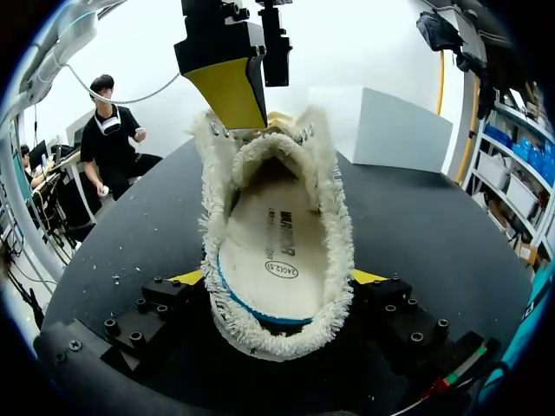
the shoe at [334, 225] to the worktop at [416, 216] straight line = 176 mm
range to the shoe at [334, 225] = 84 mm
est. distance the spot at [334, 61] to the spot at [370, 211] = 1399 mm
